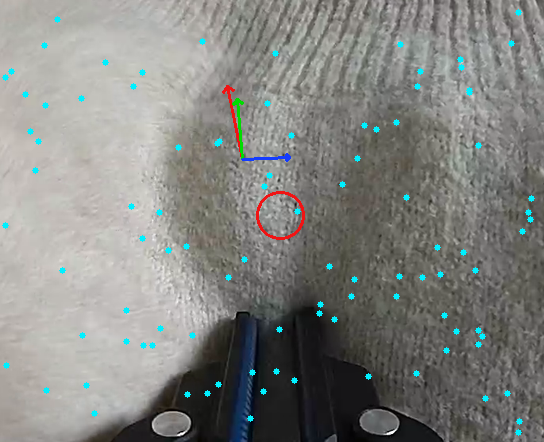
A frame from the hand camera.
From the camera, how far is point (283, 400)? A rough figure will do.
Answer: 4 inches
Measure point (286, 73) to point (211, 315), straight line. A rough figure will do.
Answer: 3 inches
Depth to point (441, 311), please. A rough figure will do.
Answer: 4 inches
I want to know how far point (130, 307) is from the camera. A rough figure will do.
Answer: 4 inches
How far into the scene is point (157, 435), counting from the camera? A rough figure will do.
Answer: 3 inches
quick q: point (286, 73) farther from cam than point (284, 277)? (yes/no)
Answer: Yes
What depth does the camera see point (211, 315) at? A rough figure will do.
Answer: 4 inches
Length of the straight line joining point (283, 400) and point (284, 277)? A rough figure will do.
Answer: 1 inch
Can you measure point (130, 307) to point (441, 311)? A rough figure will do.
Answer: 3 inches
